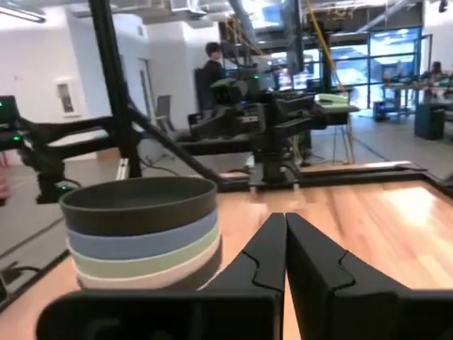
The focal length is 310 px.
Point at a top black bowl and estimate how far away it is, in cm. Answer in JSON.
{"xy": [94, 212], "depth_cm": 24.4}
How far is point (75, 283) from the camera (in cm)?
44.1
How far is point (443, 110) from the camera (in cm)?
417.7
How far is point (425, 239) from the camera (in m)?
0.483
